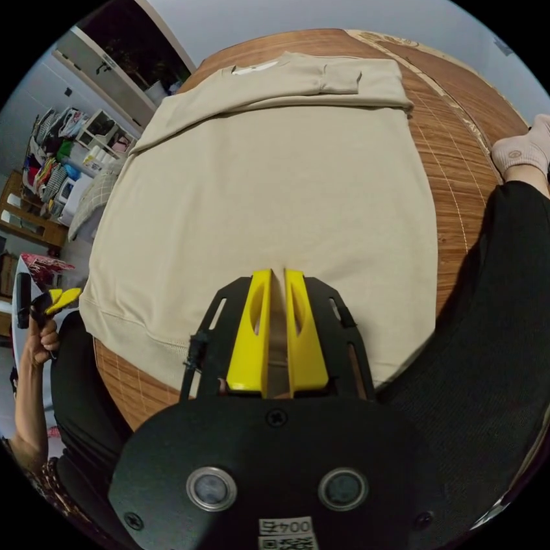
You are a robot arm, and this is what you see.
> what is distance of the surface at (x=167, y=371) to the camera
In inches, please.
Roughly 7.2 in.
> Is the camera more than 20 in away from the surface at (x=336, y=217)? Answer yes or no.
No.
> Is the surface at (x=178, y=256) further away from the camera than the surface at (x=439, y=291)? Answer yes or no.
Yes.
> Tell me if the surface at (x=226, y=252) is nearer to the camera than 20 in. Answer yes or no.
Yes.
